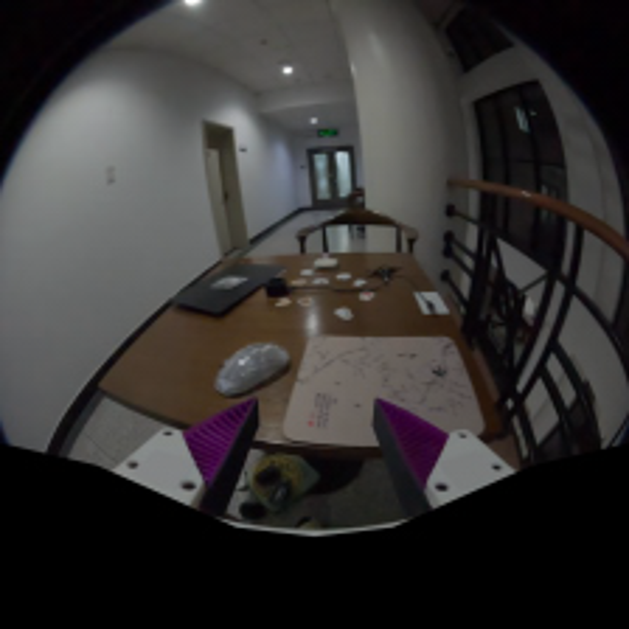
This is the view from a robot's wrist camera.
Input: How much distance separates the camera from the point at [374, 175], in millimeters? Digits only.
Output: 1555
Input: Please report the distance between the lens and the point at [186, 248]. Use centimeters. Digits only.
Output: 243.2
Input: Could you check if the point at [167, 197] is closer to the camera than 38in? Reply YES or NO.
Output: NO
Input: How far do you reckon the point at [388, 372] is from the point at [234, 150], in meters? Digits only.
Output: 3.957
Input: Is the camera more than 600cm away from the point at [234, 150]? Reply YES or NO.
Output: NO
